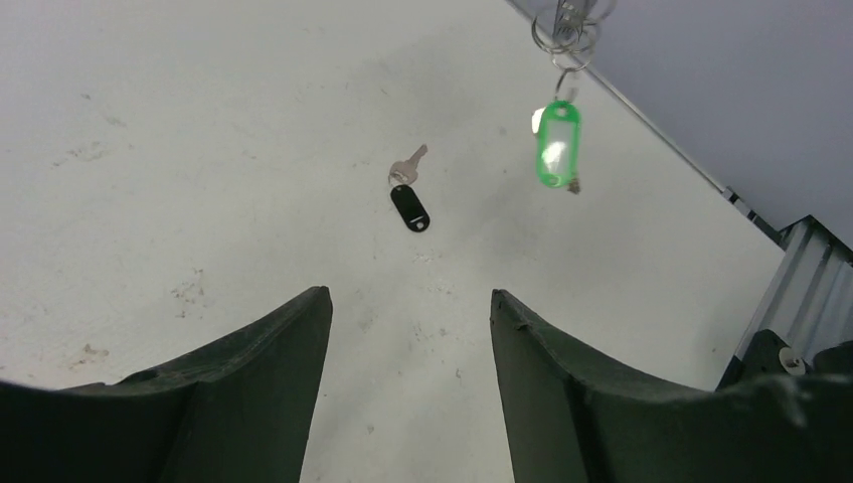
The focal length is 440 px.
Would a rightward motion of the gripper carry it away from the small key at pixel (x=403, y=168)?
yes
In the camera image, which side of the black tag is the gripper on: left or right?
right
